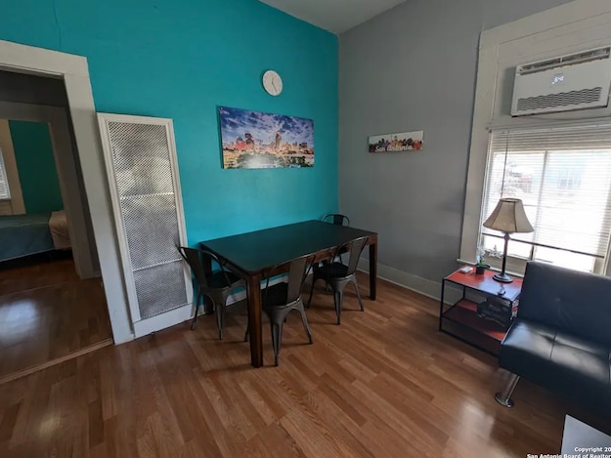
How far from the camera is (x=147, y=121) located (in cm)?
213

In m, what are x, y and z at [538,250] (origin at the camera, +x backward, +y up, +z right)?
(-2.24, -0.18, 1.97)

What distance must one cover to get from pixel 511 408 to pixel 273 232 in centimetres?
236

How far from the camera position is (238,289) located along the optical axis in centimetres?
296

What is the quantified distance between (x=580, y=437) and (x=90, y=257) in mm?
4834

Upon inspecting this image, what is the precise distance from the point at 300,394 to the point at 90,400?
4.47ft

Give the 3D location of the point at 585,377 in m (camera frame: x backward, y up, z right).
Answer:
(-1.37, -0.77, 1.45)

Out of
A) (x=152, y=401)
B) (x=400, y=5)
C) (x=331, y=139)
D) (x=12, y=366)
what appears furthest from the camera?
(x=331, y=139)

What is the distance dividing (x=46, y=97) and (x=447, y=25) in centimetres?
439

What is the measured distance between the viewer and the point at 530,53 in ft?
6.80

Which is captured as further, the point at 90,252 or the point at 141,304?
the point at 90,252

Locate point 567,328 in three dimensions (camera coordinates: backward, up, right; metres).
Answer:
(-1.74, -0.66, 1.73)

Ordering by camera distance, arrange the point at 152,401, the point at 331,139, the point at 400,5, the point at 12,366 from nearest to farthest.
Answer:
the point at 152,401 → the point at 12,366 → the point at 400,5 → the point at 331,139

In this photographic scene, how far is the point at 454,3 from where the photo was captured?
2.44 meters

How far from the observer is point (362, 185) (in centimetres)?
356

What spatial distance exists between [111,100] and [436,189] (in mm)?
3031

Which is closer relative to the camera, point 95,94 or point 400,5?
point 95,94

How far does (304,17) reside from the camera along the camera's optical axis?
3060 mm

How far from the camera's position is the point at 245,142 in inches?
112

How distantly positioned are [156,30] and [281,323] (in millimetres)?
2565

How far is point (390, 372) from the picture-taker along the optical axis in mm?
1928

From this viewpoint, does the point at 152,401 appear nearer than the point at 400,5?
Yes

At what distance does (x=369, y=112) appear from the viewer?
331cm
